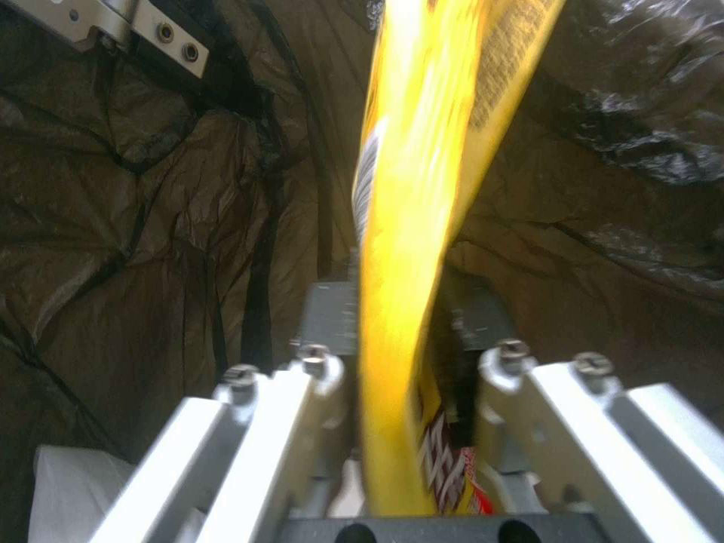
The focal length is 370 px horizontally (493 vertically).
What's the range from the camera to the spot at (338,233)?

407 millimetres

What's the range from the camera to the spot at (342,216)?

410 millimetres

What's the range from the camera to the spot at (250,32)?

349 millimetres

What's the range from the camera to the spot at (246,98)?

354 millimetres

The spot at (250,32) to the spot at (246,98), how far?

47 millimetres

